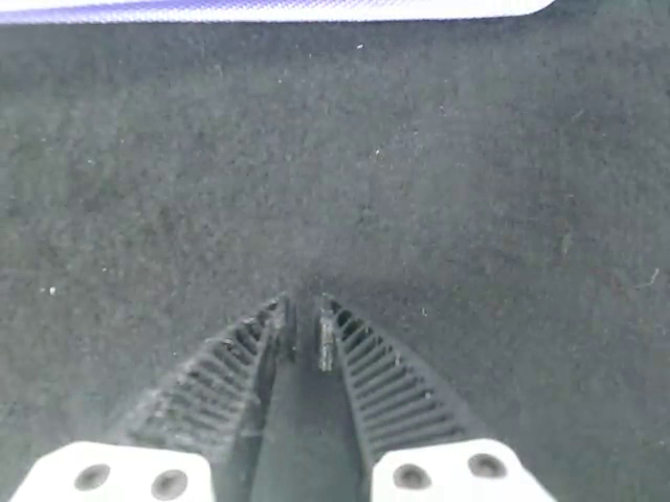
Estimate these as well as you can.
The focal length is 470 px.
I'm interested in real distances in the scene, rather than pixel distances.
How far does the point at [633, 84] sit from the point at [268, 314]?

around 13.7 centimeters

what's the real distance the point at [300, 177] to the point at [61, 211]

around 6.8 centimeters

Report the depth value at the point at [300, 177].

around 14.1 centimeters

